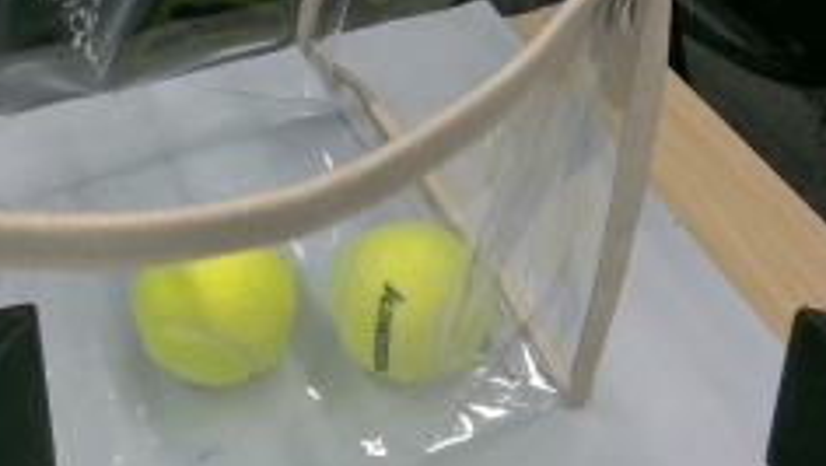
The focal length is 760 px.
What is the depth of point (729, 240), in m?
0.415
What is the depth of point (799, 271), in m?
0.405
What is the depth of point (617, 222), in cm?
25.3
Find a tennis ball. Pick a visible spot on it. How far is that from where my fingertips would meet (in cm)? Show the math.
Where the fingertips would meet: pixel (405, 331), depth ≈ 11.2 cm
Tennis ball: pixel (208, 303), depth ≈ 28.9 cm
Ahead = object depth - fingertip depth = 28.9 - 11.2 = 17.7 cm
Right of the fingertips ≈ -6.1 cm
Down from the fingertips ≈ 0.0 cm
Straight-line distance = sqrt(ahead^2 + right^2 + down^2) = sqrt(17.7^2 + (-6.1)^2 + 0.0^2) = 18.7 cm
